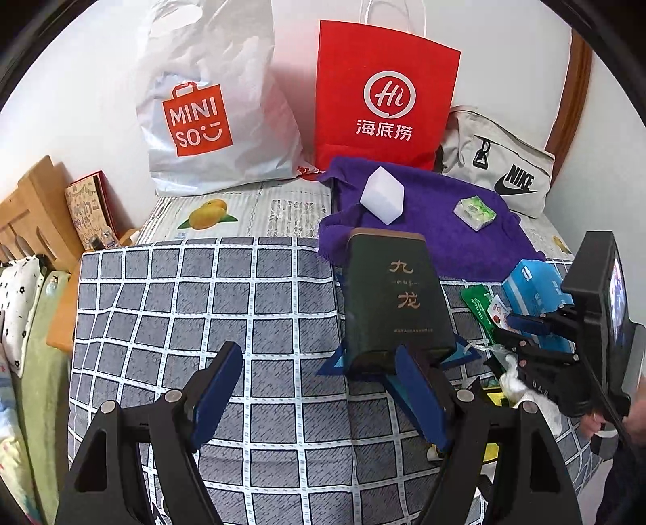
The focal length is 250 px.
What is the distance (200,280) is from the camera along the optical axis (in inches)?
9.43

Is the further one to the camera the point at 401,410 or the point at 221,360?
the point at 401,410

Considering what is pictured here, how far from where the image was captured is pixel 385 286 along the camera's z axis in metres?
0.186

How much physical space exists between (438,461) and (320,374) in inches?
5.27

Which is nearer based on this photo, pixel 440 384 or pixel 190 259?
pixel 440 384

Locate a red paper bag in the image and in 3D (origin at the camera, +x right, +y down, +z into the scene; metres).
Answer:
(382, 101), at (0.100, -0.280, 0.304)

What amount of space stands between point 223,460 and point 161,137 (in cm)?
38.3

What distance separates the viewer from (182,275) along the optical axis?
239mm

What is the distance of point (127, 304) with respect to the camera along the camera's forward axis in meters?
0.219

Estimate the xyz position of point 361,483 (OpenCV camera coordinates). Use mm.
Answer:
(32, 151, 138)

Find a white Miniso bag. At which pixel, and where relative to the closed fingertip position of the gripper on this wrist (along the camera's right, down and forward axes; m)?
[210,120], offset (-0.133, -0.232, 0.107)

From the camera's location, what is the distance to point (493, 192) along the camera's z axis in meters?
0.374

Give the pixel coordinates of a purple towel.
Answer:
(435, 238)

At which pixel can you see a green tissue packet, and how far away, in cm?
(474, 211), 32.3 cm

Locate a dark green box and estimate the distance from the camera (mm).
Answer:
(398, 303), 177 mm

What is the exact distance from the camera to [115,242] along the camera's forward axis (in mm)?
478

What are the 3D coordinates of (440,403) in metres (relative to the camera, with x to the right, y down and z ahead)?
(0.040, 0.040, 0.067)

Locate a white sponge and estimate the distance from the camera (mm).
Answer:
(382,200), 293 mm

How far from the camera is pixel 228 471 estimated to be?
14.0 centimetres

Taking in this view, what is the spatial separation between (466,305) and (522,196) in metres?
0.366

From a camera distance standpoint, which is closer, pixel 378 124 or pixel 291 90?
pixel 378 124

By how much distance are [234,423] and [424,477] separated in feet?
0.541

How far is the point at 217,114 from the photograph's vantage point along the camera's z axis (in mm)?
232
